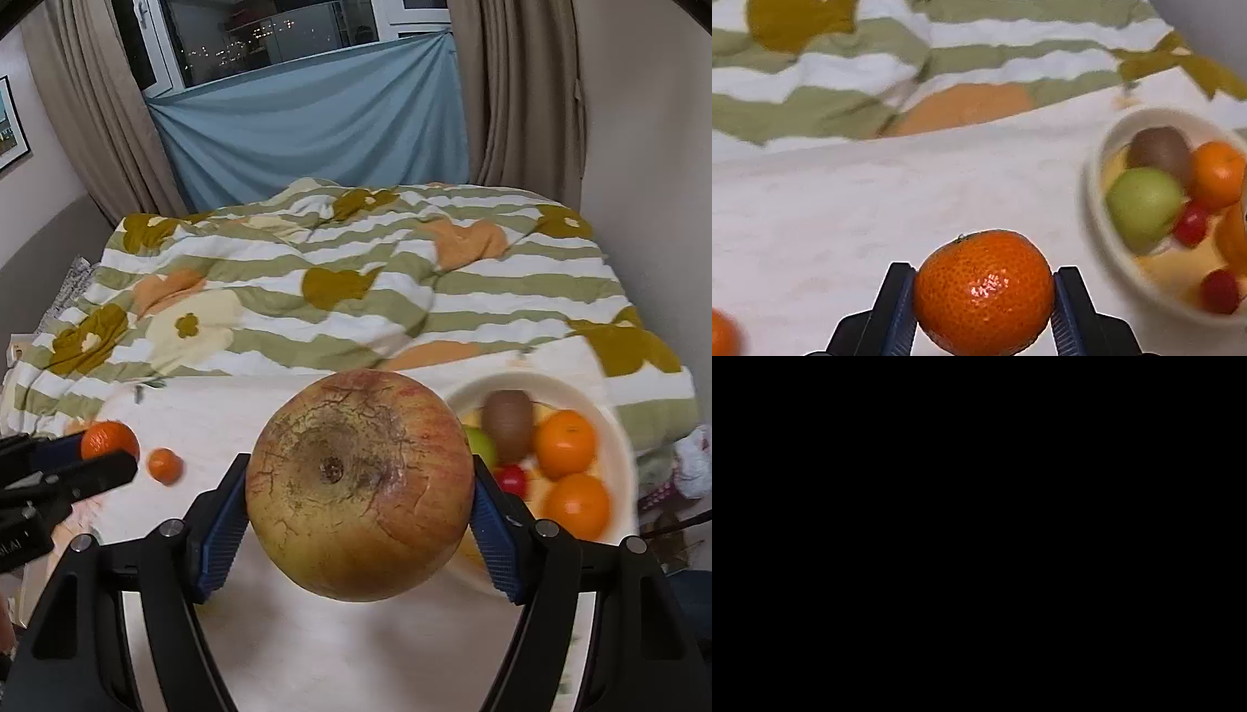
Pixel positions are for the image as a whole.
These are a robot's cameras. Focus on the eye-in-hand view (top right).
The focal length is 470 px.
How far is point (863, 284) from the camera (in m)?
0.275
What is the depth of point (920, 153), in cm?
34.6
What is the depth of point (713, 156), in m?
0.475
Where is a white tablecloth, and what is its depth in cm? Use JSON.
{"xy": [807, 226], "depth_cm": 28.8}
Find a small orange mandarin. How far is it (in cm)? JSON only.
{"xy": [983, 294], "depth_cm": 10.2}
